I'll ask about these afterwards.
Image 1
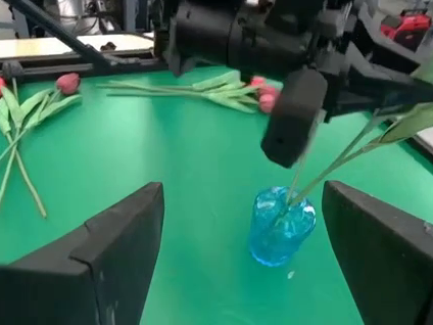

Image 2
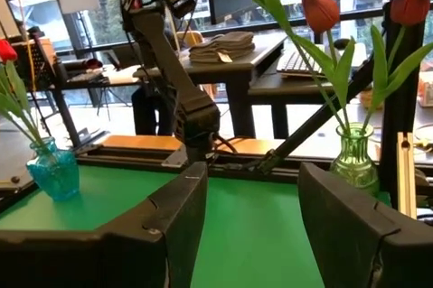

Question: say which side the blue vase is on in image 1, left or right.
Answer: Right

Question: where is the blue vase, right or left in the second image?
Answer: Left

